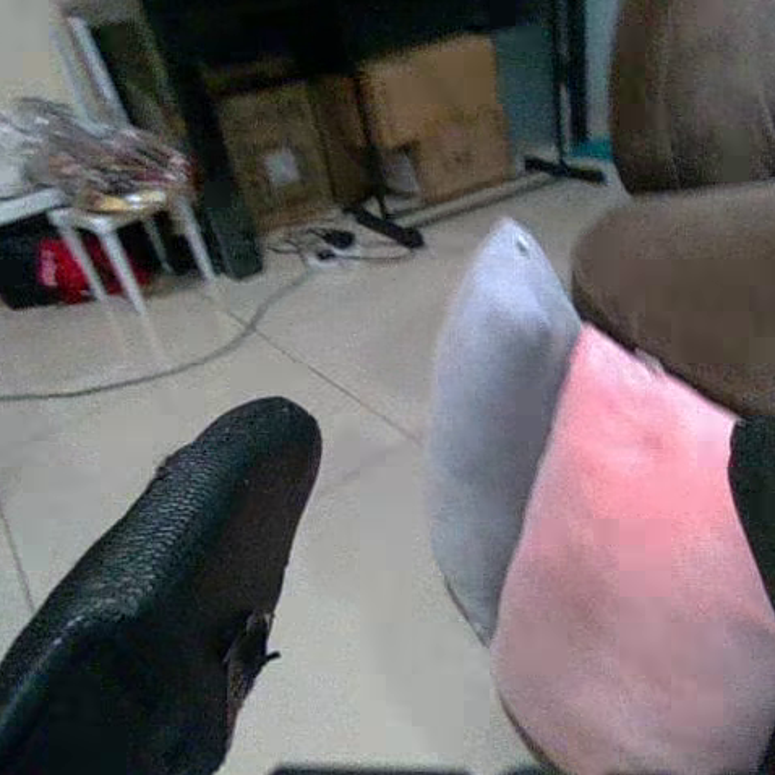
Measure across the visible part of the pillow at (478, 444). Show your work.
Real size ≈ 36.9 cm
Endpoints: (442, 570), (536, 243)
Apparent size = √((536 − 442)² + (570 − 243)²) = 340 px
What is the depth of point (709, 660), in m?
0.417
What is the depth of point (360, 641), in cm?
76.5
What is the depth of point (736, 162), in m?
0.731
